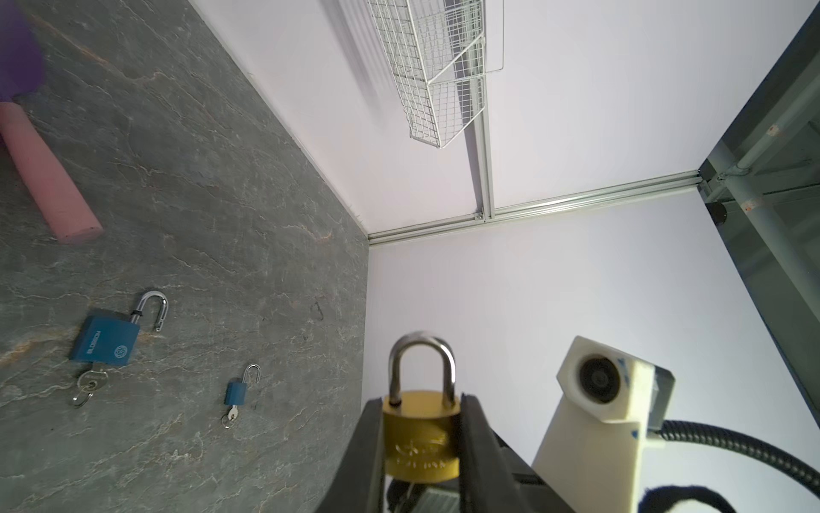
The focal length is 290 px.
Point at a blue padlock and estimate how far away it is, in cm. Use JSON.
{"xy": [106, 339], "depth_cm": 24.9}
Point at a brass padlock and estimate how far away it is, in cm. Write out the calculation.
Position in the image: (420, 414)
Edge pixels: (382, 407), (460, 407)
Apparent size = 460 - 382 = 78 px
Real size ~ 2.3 cm
Depth = focal length * real size / apparent size = 290 * 2.3 / 78 = 8.6 cm
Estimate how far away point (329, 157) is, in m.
0.690
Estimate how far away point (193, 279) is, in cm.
34.6
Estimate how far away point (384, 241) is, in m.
0.952
